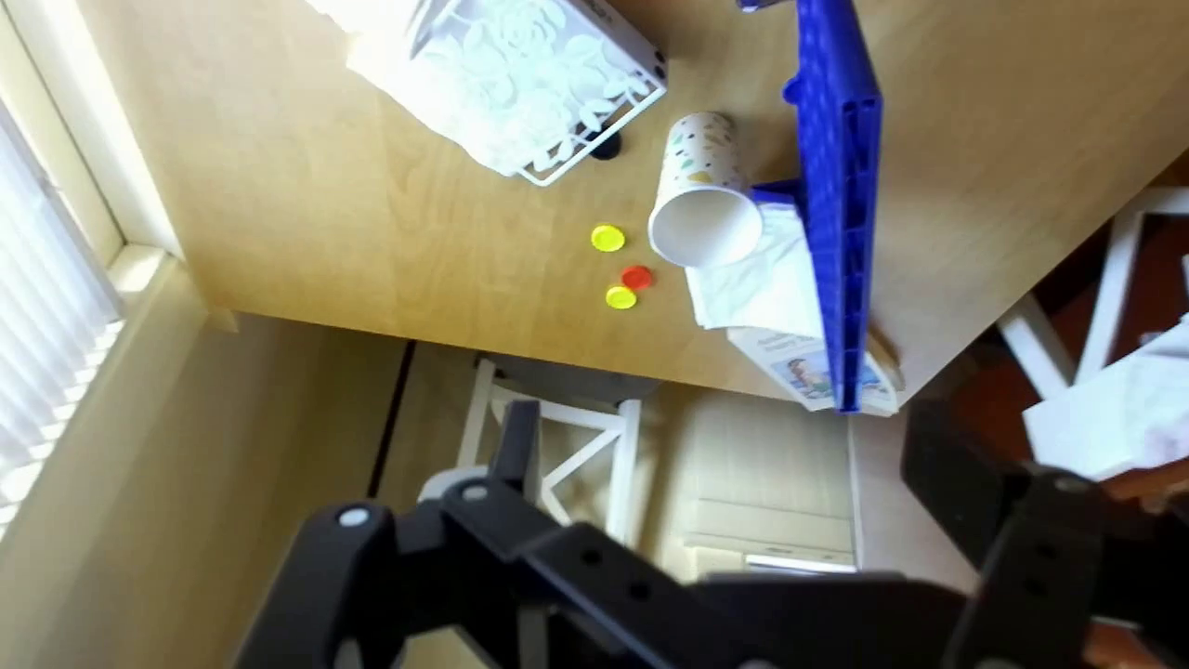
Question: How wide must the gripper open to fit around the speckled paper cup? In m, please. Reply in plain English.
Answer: The breadth of the speckled paper cup is about 0.073 metres.

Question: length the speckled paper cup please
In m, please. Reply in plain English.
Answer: Lengthwise, the speckled paper cup comes in at around 0.126 metres.

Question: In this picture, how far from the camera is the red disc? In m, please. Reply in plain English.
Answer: The picture puts the red disc at a depth of 0.744 metres.

